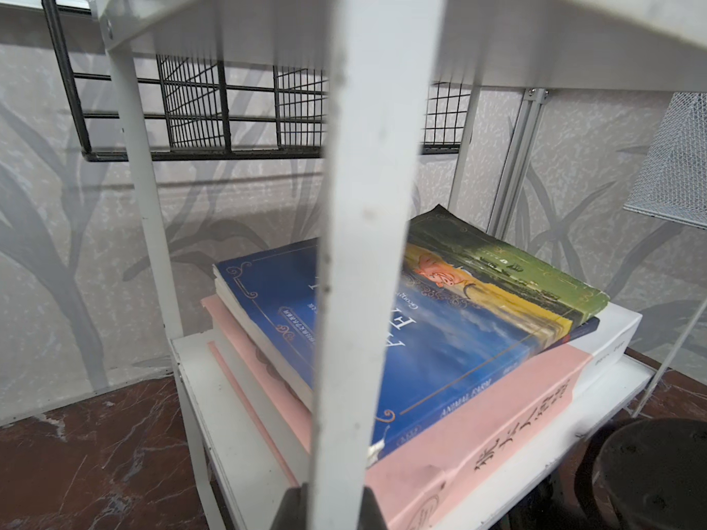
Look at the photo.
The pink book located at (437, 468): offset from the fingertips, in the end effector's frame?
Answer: right 4.3 cm, down 2.4 cm, forward 3.1 cm
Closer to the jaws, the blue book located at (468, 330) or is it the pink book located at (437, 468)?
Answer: the pink book
